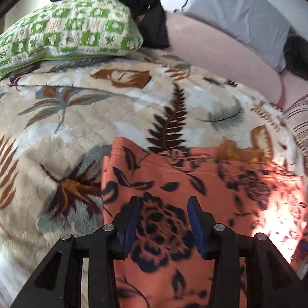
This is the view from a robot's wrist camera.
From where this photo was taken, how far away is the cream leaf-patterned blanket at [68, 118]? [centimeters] 19.3 centimeters
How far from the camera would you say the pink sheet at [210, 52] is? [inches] 15.0 inches
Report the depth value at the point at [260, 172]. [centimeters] 21.5 centimeters
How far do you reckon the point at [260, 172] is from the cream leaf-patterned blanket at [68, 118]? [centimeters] 34.2 centimeters
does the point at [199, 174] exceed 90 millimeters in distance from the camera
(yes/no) yes
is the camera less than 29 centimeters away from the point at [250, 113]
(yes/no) no
